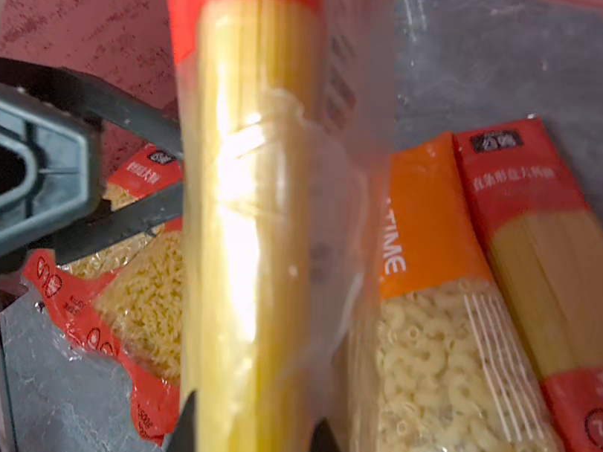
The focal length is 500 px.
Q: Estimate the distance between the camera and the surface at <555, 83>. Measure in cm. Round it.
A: 51
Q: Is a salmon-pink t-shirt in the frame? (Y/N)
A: N
